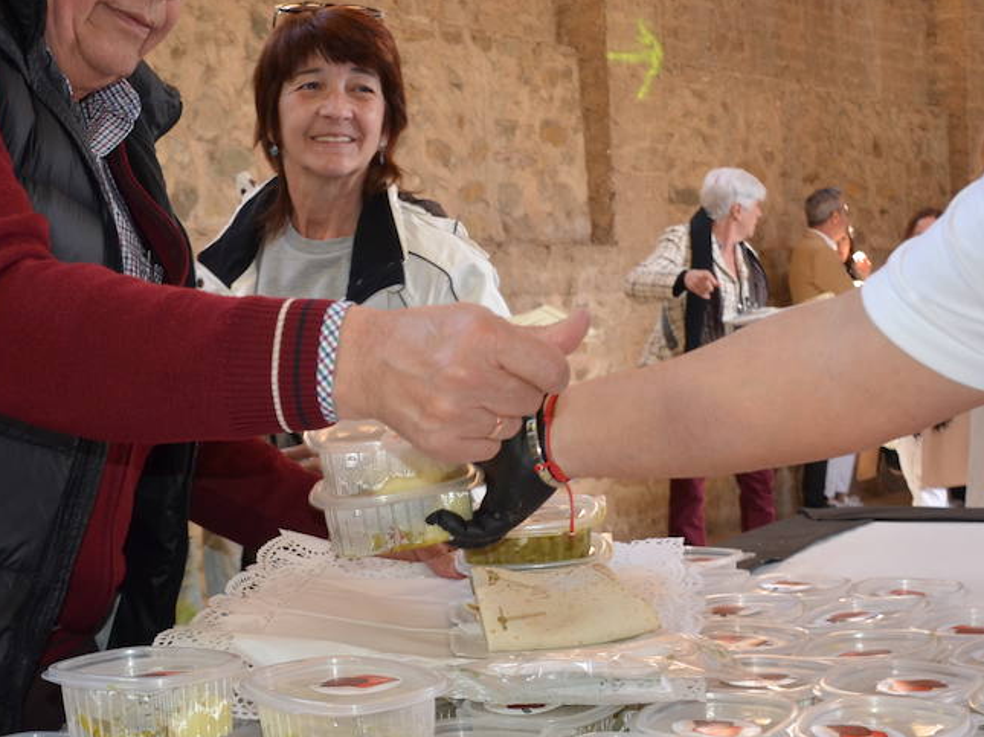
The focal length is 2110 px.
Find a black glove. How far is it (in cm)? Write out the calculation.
Position in the image: (504, 492)
Edges: (458, 545), (540, 414)
Span in pixels = √((540 - 458)² + (545 - 414)²) = 155 px
Real span ≈ 12.2 cm
Distance from the camera = focal length × real span / span in pixels = 2110 × 12.2 / 155 = 166.1 cm
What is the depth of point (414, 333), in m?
1.561
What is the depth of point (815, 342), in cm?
153.6
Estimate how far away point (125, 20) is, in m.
1.853
